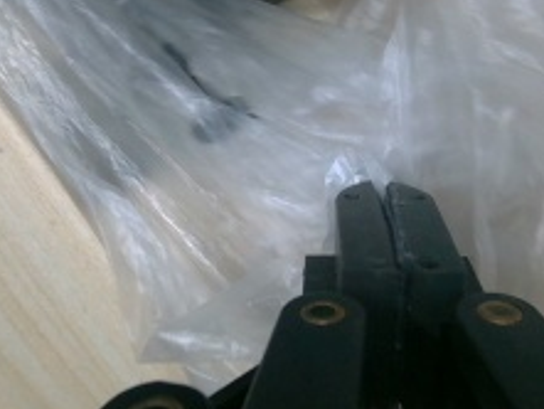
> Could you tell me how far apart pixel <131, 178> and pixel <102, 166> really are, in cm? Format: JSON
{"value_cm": 1.0}
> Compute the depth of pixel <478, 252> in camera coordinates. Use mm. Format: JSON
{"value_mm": 92}
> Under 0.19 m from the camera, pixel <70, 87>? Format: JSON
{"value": true}
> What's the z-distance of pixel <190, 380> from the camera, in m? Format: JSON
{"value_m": 0.097}
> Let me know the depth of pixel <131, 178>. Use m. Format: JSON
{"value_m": 0.102}
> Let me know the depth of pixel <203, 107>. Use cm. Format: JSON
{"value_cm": 10.4}
